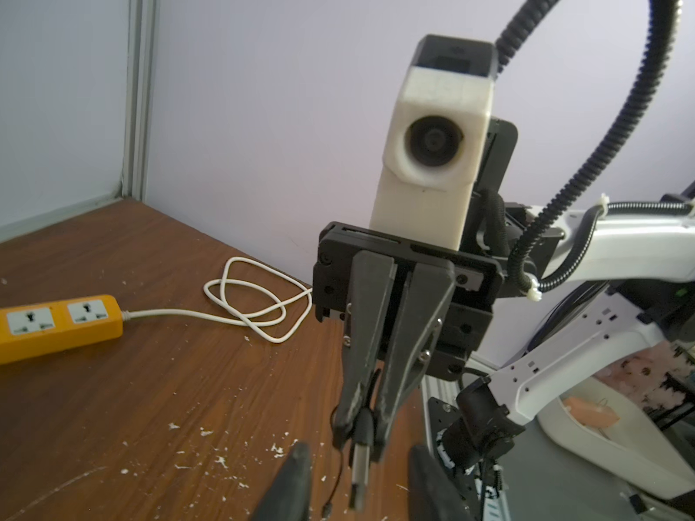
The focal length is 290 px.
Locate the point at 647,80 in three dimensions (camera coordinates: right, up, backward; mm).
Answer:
(110, 62, -109)

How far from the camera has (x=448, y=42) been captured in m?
0.12

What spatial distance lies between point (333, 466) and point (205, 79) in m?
0.64

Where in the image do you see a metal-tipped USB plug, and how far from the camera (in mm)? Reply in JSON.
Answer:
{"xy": [360, 472], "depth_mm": 86}

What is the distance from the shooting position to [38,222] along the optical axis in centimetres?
49.9

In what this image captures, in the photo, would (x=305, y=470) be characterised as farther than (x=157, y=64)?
No

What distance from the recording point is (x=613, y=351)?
32.6cm

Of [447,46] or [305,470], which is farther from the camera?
[447,46]

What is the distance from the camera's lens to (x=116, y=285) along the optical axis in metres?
0.47

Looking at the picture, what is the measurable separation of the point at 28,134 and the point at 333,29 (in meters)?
0.47

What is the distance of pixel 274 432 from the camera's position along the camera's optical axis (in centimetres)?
38.1

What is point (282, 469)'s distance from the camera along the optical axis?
7.8 cm

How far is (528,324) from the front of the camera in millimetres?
657

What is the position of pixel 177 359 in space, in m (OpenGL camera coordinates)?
(-0.236, -0.130, -0.407)

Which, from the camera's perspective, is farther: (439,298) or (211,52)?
(211,52)

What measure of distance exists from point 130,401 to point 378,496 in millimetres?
330

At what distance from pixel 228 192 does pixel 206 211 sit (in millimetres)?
71

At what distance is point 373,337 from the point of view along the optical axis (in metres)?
0.12
